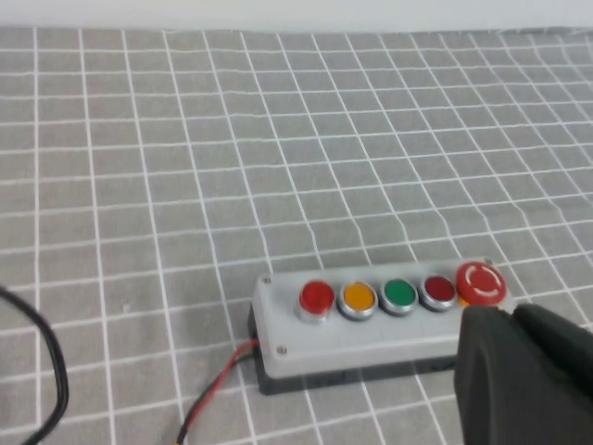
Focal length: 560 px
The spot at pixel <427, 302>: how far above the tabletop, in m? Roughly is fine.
0.08

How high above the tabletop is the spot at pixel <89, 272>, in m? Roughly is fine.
0.00

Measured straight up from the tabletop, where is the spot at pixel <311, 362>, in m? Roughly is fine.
0.06

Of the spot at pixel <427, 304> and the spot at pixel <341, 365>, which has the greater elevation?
spot at pixel <427, 304>

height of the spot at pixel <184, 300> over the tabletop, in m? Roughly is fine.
0.00

